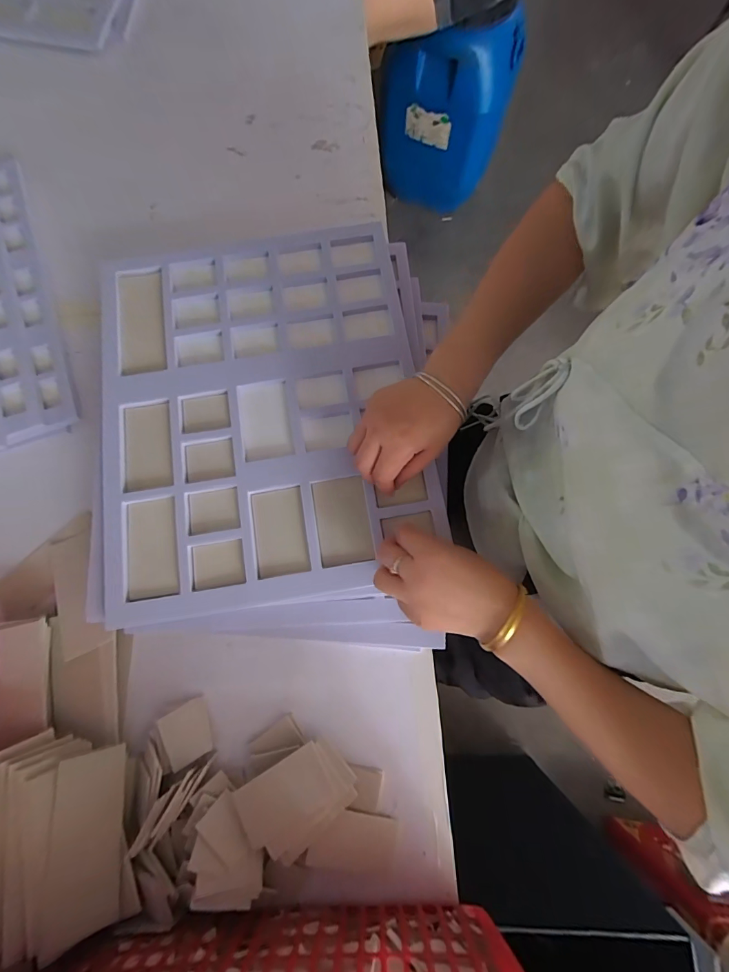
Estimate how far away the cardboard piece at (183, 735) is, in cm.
41.0
